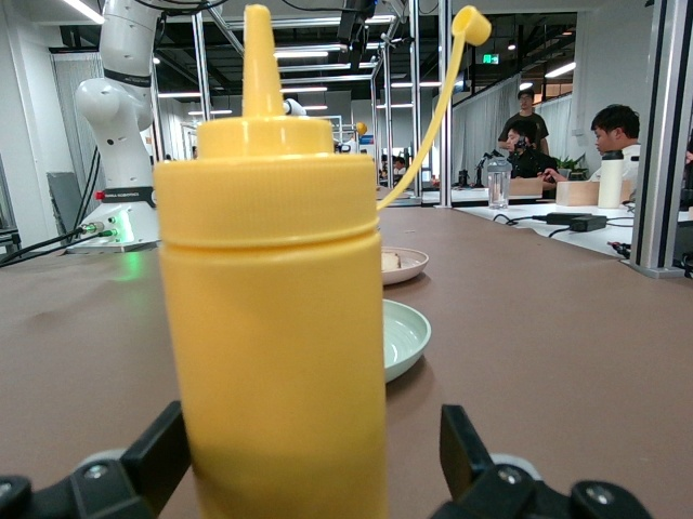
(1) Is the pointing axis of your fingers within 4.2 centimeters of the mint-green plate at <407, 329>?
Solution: No
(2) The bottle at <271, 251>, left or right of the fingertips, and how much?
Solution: Left by 0.8 centimeters
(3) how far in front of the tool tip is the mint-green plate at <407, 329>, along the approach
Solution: 21.9 centimeters
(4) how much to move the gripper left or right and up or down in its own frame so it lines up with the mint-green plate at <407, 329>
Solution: Right by 6.7 centimeters, down by 2.8 centimeters
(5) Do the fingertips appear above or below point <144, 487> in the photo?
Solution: Above
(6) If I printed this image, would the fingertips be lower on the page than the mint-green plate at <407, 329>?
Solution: Yes
